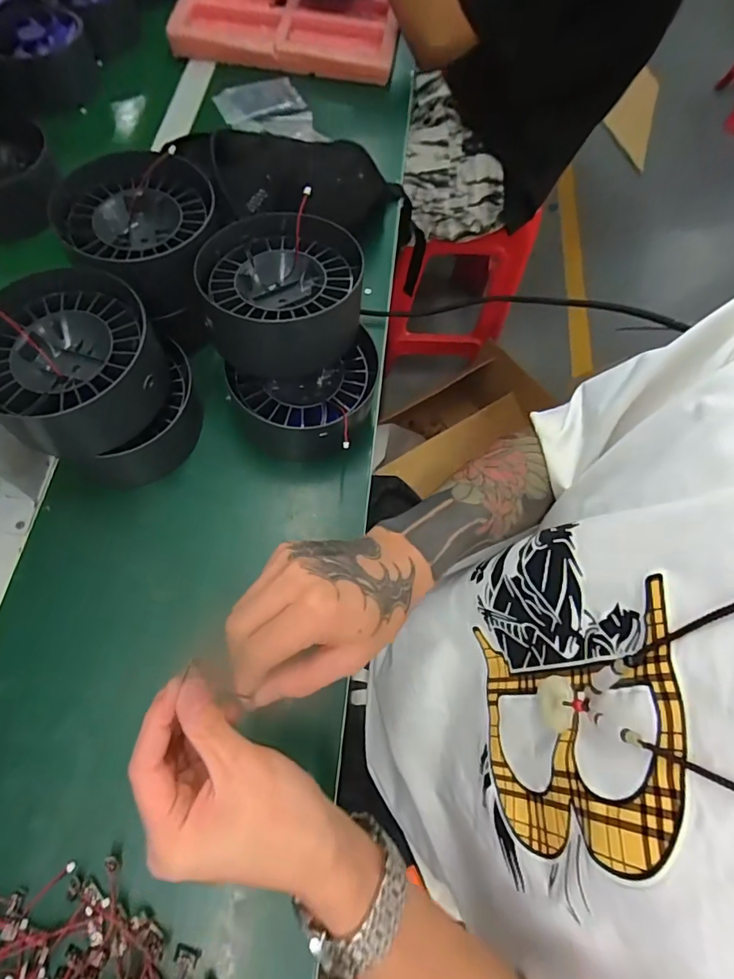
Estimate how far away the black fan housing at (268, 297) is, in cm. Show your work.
Edge pixels: (194, 285), (362, 285)
Physical size: about 15.2 cm
Size in pixels = 362 - 194 = 168 px
Focal length: about 480 px
Distance from the camera = focal length * physical size / size in pixels = 480 * 15.2 / 168 = 43.4 cm
